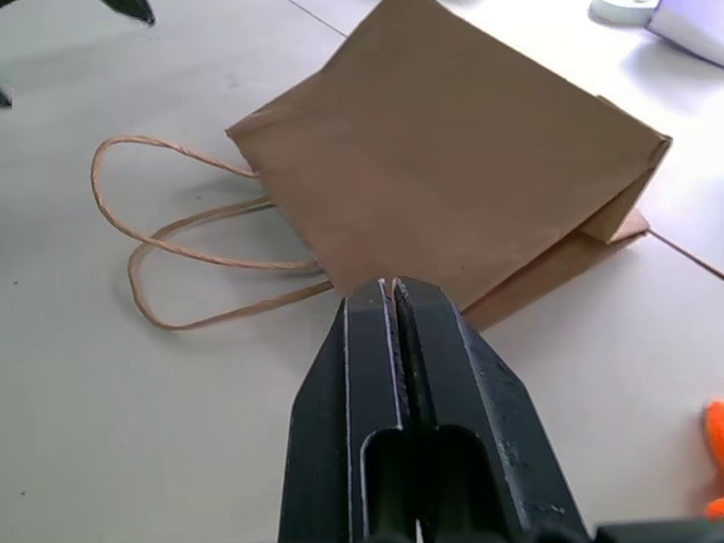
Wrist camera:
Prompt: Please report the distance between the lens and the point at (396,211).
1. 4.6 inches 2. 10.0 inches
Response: 2.

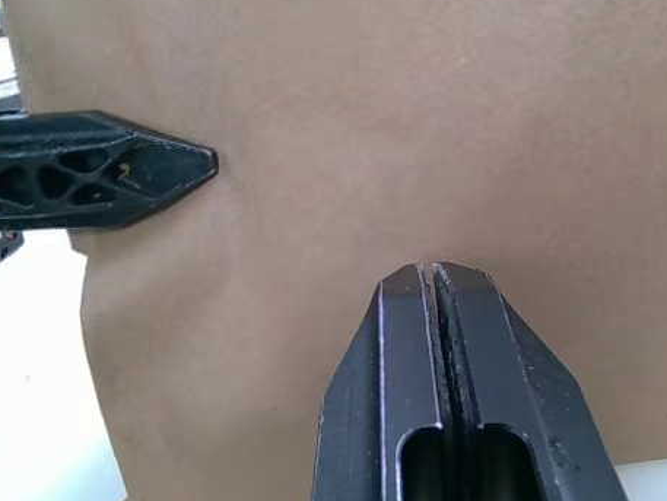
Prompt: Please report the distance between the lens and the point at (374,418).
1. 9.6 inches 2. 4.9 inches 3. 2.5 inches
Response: 3.

